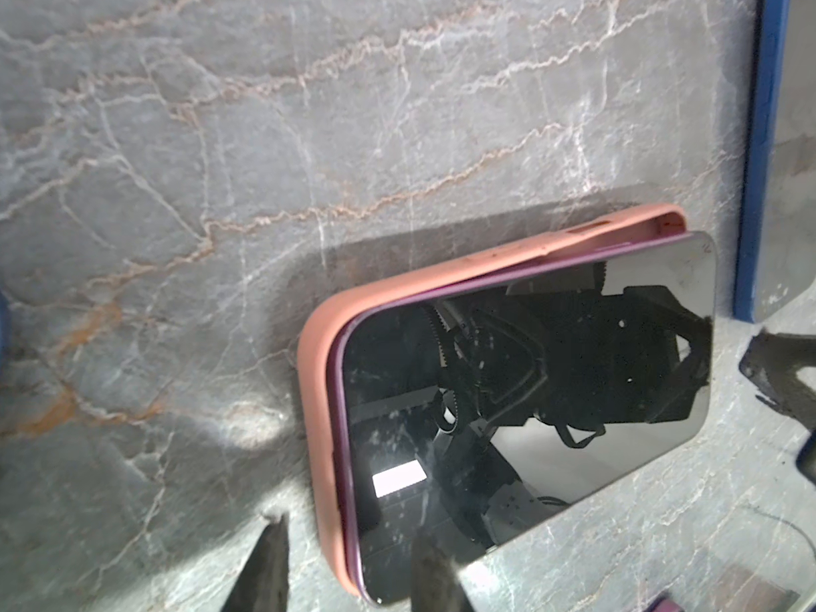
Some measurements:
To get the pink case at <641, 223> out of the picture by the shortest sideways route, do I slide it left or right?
right
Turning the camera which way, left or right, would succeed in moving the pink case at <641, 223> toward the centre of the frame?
right
